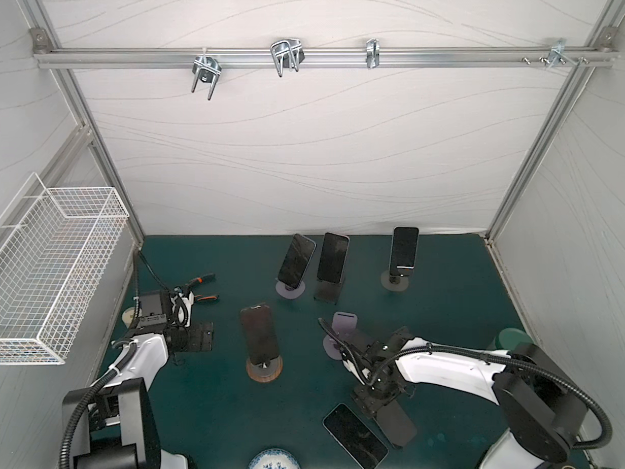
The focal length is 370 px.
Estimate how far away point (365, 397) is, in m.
0.795
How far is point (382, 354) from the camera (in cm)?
66.5
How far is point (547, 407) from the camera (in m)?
0.464
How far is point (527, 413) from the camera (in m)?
0.455
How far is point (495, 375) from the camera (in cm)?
49.4
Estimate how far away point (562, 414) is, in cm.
47.1
